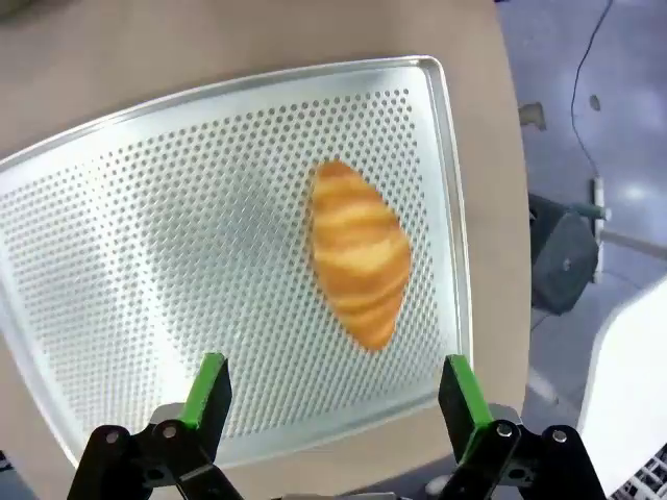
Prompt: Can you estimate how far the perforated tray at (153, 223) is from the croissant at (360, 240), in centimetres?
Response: 14.9 cm

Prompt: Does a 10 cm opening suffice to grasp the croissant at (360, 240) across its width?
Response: yes

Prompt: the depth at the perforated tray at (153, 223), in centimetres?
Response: 25.2 cm

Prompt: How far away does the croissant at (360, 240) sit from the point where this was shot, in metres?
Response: 0.244 m

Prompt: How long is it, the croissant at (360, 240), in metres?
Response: 0.126 m

